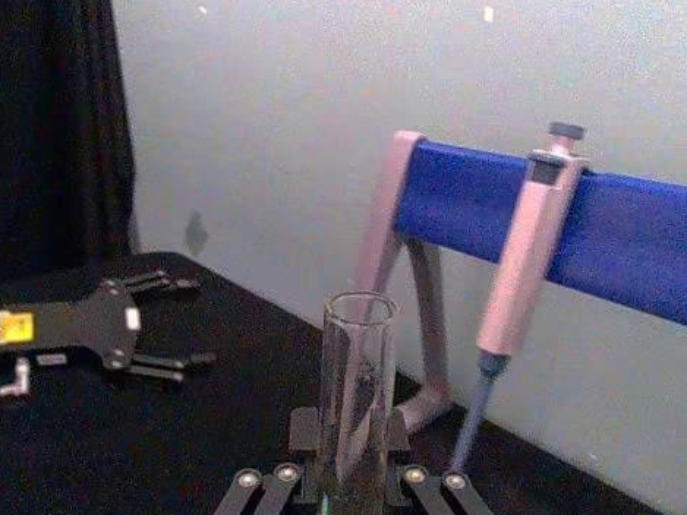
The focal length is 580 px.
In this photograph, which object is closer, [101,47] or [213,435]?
[213,435]

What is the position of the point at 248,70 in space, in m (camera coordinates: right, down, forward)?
(-0.118, -0.232, 0.705)

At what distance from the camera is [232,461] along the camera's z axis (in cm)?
47.8

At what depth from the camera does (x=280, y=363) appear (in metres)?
0.632

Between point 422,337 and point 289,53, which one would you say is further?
point 289,53

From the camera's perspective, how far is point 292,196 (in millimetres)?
702

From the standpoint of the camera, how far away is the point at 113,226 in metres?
1.006

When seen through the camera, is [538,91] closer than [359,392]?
No

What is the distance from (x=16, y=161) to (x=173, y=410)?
2.004ft

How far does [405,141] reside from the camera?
42.1cm

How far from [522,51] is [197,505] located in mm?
430

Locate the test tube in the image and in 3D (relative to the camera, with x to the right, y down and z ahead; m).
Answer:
[358, 388], at (0.003, 0.029, 0.129)

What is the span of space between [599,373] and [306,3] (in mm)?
460

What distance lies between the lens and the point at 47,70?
912 millimetres

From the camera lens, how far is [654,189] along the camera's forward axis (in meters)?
0.309

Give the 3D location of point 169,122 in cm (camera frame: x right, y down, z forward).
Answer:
(-26.7, -20.8, 86.8)

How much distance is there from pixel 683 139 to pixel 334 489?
0.368 meters

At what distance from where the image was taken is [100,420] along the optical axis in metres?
0.516
